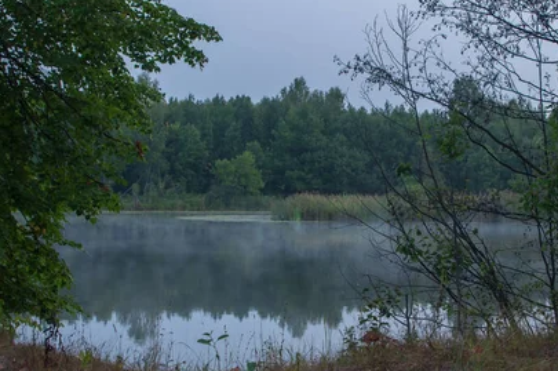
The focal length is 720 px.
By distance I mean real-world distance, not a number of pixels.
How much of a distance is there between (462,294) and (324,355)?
2.13m

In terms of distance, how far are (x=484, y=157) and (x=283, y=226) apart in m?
24.7

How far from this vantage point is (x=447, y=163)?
8180 millimetres

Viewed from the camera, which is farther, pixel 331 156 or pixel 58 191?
pixel 331 156

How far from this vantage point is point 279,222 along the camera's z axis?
3592 cm

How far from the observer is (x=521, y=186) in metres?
7.58

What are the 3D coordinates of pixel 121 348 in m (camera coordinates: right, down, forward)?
(-1.76, 1.83, 8.26)

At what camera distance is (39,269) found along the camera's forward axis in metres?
9.75

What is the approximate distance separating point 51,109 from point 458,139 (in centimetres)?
497

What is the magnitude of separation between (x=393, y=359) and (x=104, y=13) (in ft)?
17.2

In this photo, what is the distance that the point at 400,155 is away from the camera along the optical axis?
11618 mm

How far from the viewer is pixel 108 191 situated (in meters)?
9.31

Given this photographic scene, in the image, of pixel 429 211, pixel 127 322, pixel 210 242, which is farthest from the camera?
pixel 210 242

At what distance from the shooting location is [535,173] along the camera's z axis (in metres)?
8.29

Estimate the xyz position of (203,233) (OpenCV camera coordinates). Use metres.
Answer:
(-3.20, 2.05, 30.80)

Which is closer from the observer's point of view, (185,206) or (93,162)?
(93,162)

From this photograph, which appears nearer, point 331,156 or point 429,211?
point 429,211

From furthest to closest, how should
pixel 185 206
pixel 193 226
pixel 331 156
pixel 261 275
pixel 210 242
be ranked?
pixel 185 206
pixel 331 156
pixel 193 226
pixel 210 242
pixel 261 275

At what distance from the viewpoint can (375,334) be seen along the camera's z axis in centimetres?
530

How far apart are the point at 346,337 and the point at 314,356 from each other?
0.55m

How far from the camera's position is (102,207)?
9.66 metres

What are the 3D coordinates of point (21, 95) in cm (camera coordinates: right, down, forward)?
(-314, -110, 896)

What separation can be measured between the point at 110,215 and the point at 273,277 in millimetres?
29128
